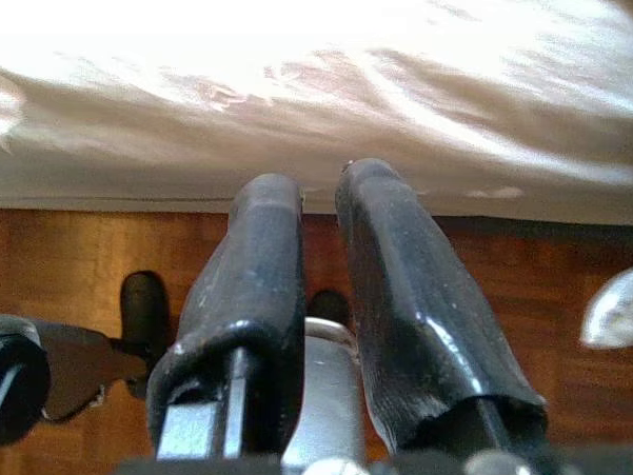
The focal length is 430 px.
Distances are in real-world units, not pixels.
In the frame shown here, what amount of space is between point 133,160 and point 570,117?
256 millimetres

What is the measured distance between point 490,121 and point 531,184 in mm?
51

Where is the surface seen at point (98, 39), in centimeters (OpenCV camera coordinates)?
(-12.0, -10.9, 22.6)

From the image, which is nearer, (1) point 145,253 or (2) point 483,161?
(2) point 483,161

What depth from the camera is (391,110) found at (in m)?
0.232

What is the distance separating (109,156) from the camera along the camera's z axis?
10.07 inches

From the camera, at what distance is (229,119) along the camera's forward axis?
0.782 ft

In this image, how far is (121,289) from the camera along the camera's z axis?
687 millimetres

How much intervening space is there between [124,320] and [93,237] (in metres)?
0.146

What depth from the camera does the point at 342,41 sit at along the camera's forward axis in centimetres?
22.8

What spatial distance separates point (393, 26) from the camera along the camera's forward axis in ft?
0.744

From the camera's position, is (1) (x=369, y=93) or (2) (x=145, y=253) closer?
(1) (x=369, y=93)

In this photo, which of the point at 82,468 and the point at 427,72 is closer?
the point at 427,72

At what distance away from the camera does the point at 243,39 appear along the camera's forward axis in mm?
228

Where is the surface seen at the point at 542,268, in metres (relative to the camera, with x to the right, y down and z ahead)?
(0.378, 0.051, 0.697)

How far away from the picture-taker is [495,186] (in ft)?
0.849

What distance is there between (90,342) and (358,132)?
0.441 meters

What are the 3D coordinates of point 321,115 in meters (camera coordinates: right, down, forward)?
(0.003, -0.069, 0.235)

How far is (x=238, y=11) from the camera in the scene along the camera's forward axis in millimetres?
227

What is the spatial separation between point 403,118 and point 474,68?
4.6 cm

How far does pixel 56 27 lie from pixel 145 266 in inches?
20.07
